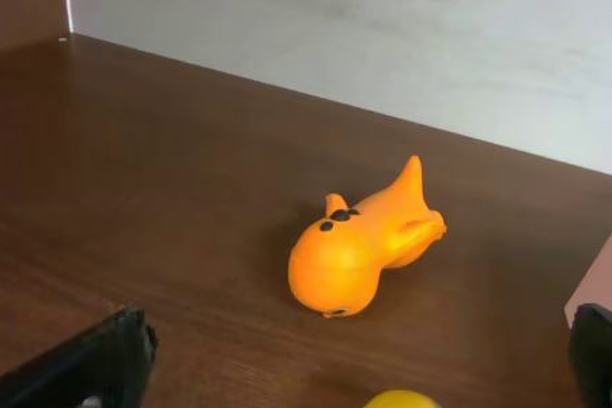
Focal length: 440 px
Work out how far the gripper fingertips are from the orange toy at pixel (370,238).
20.3 cm.
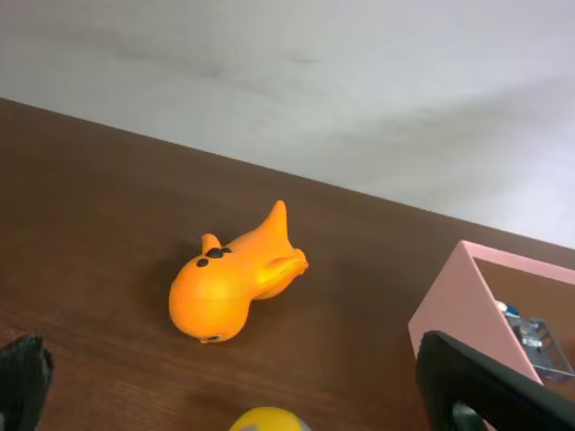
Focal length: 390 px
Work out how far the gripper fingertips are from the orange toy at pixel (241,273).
20.3 cm.
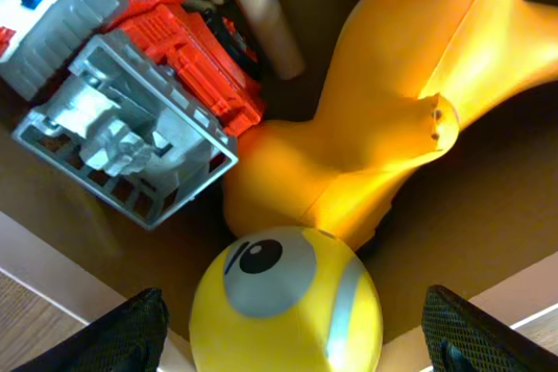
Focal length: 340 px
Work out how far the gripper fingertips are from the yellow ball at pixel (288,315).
0.8 cm.
